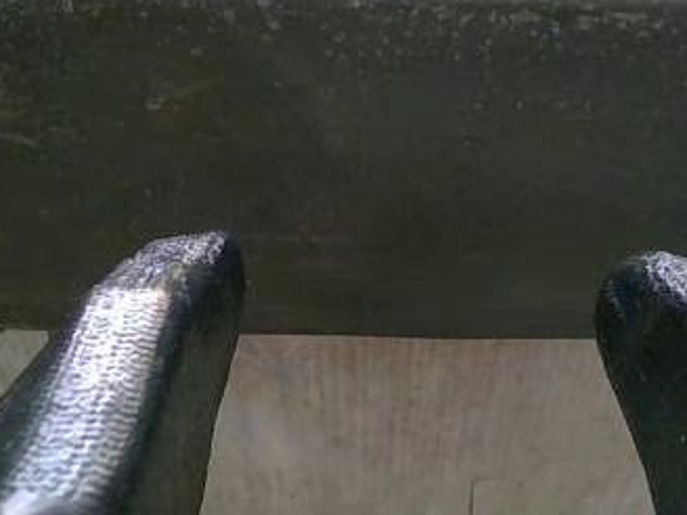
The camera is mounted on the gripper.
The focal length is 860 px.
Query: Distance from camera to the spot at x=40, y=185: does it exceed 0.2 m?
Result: nope
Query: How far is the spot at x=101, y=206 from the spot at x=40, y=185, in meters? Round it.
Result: 0.01 m or so.
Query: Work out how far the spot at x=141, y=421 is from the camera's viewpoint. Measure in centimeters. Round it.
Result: 7 cm from the camera.
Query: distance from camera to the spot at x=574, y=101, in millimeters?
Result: Looks like 121 mm.
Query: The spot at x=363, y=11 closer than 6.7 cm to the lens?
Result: nope
